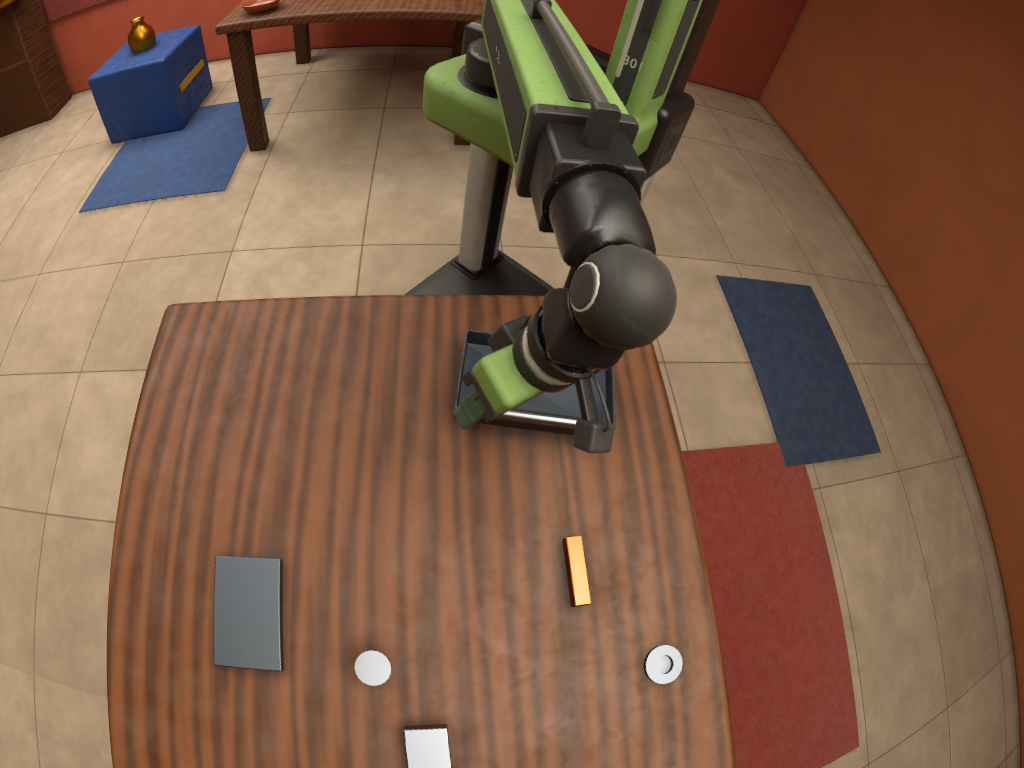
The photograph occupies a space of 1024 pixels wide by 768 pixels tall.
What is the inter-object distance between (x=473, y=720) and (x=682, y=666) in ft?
0.899

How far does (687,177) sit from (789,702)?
8.104ft

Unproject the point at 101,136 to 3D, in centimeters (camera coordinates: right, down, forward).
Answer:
(-255.8, -154.2, 203.7)

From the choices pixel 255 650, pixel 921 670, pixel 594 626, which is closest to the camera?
pixel 255 650

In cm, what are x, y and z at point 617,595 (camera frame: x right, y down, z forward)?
(13.5, 27.0, 58.1)

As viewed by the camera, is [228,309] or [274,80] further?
[274,80]

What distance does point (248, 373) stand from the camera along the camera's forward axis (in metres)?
0.654

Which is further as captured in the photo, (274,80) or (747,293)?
(274,80)

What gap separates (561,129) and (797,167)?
337.7 centimetres

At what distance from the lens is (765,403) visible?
1715 mm

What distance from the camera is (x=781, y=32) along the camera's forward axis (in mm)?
2712

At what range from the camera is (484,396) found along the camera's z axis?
418 mm

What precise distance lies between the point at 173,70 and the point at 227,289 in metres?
1.514

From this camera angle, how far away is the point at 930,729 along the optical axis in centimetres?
109.9

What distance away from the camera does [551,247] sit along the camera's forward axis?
1.941 metres

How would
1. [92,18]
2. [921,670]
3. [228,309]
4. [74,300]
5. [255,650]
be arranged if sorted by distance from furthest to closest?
1. [92,18]
2. [74,300]
3. [921,670]
4. [228,309]
5. [255,650]

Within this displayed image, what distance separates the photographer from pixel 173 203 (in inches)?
71.05

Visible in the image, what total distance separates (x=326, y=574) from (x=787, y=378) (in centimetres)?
185.6

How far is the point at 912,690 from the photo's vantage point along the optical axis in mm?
1188

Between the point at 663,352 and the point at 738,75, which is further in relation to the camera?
the point at 738,75

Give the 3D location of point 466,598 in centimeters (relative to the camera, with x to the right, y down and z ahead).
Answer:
(-5.5, 25.9, 55.5)

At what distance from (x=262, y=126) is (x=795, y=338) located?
8.726 ft

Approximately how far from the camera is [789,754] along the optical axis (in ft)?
3.507
